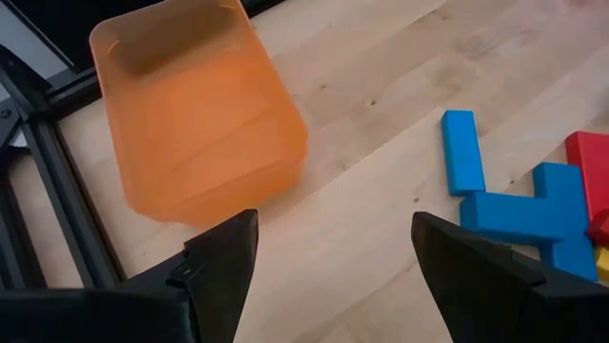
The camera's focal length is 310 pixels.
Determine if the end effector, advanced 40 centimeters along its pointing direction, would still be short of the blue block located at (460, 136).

Nope

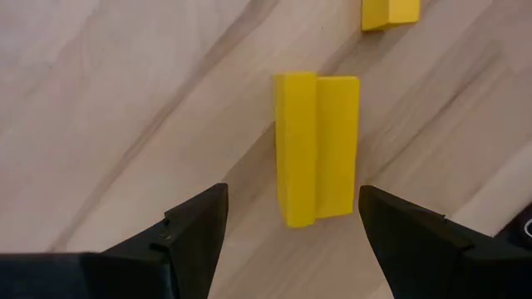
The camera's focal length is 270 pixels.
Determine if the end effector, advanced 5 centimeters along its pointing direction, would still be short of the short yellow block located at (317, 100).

Nope

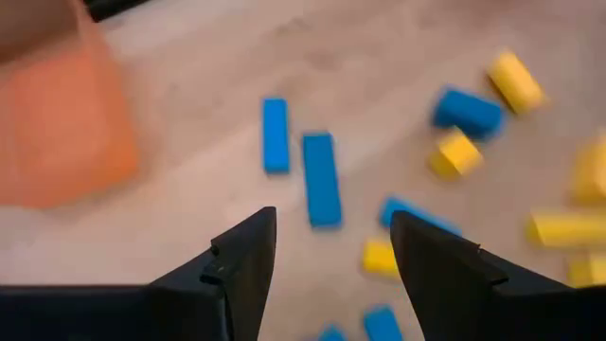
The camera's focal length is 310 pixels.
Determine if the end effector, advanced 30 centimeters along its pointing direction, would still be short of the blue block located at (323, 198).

Nope

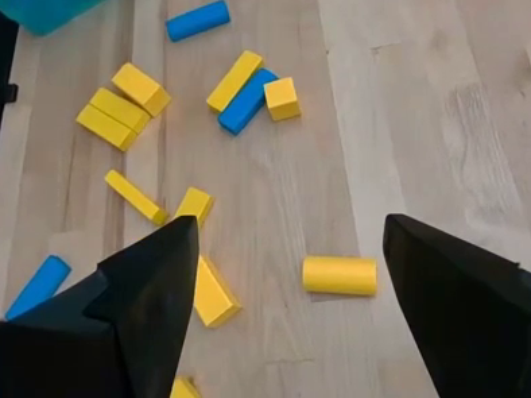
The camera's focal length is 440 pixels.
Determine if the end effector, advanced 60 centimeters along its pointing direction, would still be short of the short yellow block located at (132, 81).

Nope

